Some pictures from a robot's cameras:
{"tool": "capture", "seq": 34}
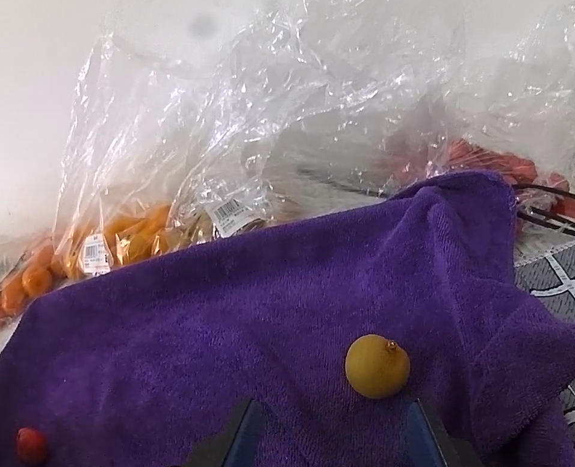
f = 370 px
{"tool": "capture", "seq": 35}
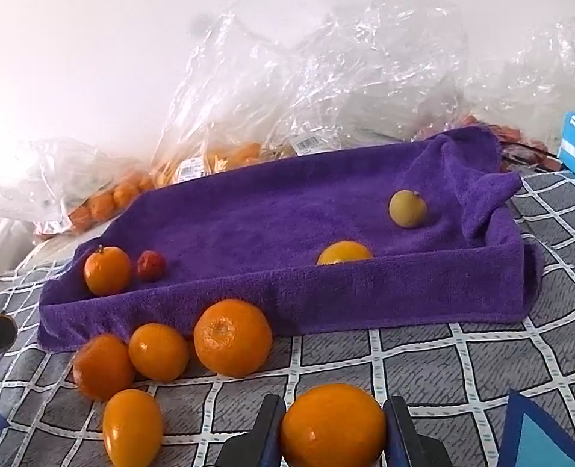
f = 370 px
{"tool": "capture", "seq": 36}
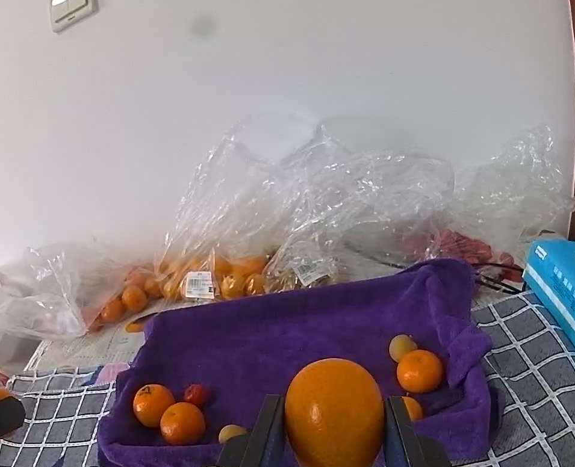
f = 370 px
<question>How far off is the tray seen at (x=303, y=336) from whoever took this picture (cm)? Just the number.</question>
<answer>39</answer>
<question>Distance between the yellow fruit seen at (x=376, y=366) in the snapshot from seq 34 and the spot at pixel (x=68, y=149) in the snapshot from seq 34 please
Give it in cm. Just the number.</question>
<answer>35</answer>
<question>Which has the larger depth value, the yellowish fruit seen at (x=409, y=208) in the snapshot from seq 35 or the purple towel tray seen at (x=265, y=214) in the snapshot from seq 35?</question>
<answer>purple towel tray</answer>
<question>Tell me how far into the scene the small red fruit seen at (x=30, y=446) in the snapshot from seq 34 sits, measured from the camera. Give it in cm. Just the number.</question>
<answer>15</answer>
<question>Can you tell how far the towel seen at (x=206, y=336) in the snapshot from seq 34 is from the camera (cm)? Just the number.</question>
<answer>21</answer>
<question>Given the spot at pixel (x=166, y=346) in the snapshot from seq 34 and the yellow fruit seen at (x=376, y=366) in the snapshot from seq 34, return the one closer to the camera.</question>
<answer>yellow fruit seen at (x=376, y=366) in the snapshot from seq 34</answer>
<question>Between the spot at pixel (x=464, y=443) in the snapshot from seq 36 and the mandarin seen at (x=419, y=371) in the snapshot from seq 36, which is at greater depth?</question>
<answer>mandarin seen at (x=419, y=371) in the snapshot from seq 36</answer>
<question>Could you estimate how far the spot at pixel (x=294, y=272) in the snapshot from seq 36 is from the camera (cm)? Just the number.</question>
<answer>47</answer>
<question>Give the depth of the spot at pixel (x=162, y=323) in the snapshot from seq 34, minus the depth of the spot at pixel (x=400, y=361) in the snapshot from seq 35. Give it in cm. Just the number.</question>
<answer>8</answer>
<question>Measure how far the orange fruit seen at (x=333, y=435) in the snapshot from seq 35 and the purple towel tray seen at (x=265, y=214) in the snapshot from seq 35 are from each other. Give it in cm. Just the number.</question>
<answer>27</answer>
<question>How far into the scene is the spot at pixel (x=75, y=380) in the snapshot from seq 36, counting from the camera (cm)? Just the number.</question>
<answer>41</answer>
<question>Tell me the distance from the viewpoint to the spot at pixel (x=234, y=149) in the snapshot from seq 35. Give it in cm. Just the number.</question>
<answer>46</answer>
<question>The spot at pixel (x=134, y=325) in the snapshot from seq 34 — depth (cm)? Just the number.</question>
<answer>24</answer>
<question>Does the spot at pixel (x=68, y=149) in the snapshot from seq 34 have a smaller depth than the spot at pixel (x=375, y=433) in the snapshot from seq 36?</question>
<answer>no</answer>
